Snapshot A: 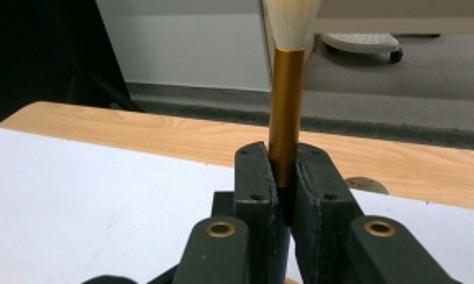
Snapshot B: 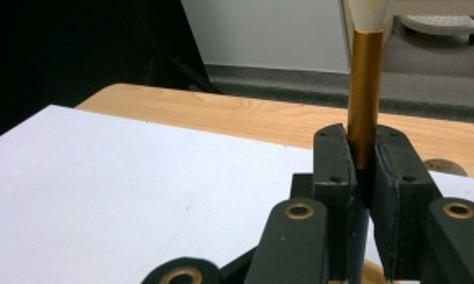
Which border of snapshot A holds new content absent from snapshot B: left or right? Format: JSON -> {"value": "right"}
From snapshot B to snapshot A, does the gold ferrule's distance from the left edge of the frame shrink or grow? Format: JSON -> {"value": "shrink"}
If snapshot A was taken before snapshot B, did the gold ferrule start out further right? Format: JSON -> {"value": "no"}
